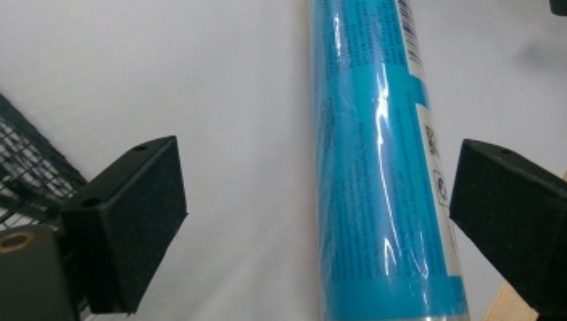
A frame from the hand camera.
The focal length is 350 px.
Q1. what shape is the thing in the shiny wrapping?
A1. it's a long, narrow cylinder.

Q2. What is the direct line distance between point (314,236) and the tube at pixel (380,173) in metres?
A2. 0.063 m

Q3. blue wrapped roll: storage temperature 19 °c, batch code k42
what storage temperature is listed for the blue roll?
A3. it's listed as 19 °c.

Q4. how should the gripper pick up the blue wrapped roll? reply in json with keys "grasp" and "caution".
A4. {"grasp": "close the fingers on both sides, across its narrow width", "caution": "squeeze gently, since the plastic wrap looks slick and the roll could slip or turn"}

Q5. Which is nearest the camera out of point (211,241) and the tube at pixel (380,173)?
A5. the tube at pixel (380,173)

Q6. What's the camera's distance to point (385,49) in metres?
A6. 0.165 m

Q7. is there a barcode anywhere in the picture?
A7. yes, near the top

